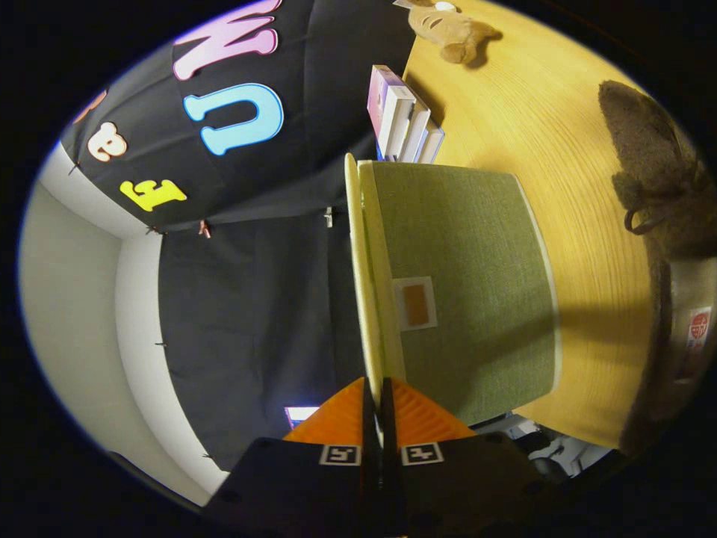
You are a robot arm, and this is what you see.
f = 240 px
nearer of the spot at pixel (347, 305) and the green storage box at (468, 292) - The green storage box at (468, 292).
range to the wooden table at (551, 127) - 135 mm.
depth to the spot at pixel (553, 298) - 175 mm.
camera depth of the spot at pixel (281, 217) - 1133 mm.
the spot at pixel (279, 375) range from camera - 974 mm.
